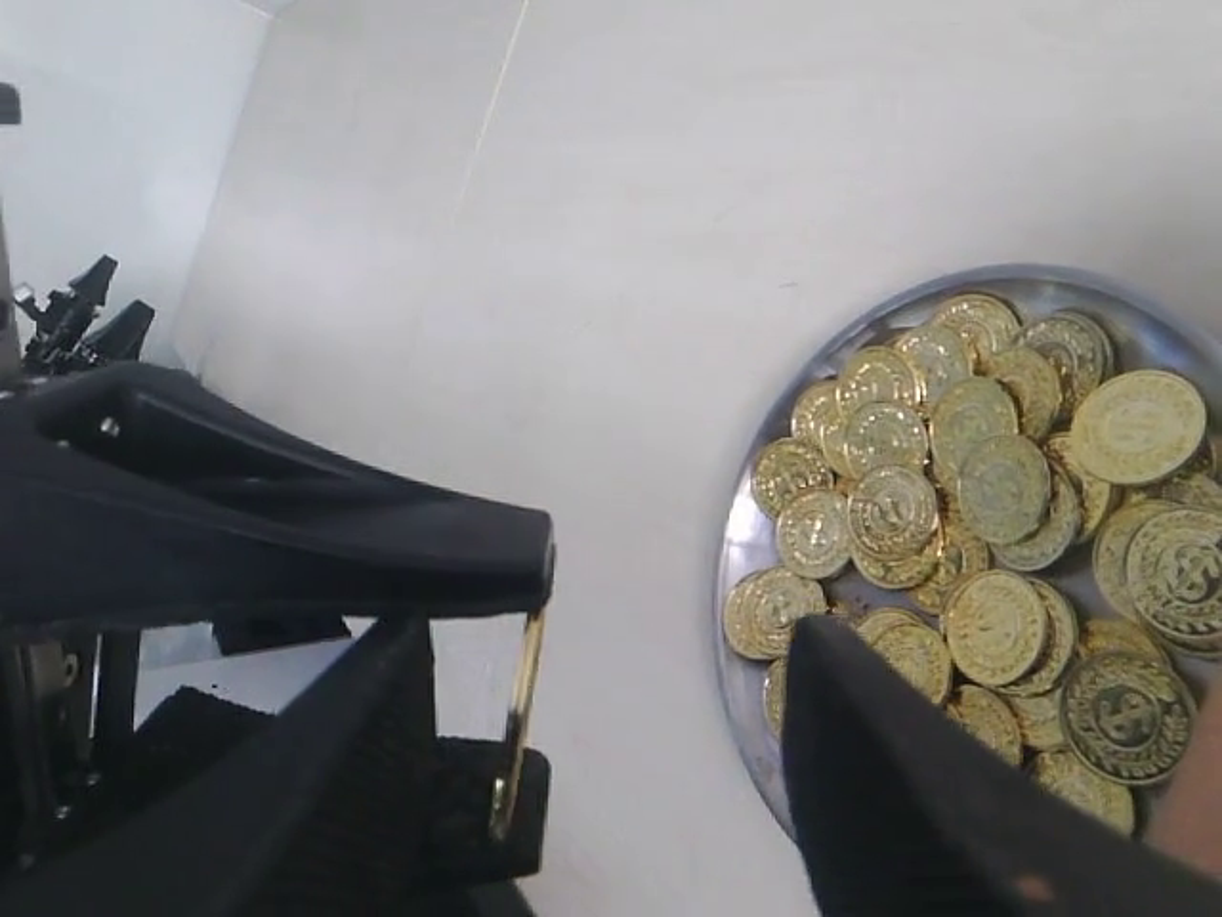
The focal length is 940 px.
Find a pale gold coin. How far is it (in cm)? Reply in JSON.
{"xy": [1138, 425], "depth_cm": 26.1}
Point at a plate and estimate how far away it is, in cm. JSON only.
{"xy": [1152, 339], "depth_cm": 26.8}
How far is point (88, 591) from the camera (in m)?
0.115
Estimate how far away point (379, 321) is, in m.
0.828
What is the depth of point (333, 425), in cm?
85.4
